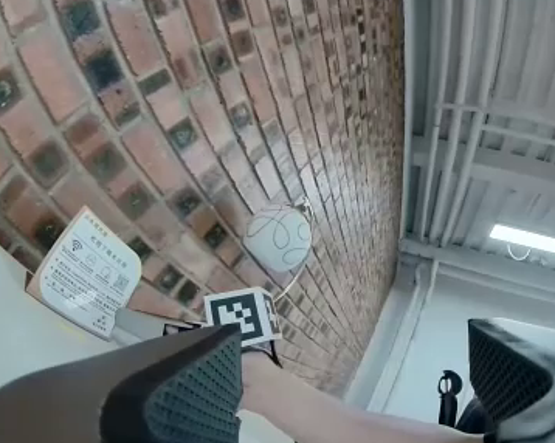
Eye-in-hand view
The camera's distance to point (506, 367) comes out to 0.043 meters.
Ranking point (544, 370) and point (375, 106) by depth, the farther comes out as point (375, 106).
Point (324, 287) is at a depth of 1.006 meters.
From the lens, point (369, 124) is about 0.913 meters away.
The image puts point (309, 293) at a depth of 0.904 meters.
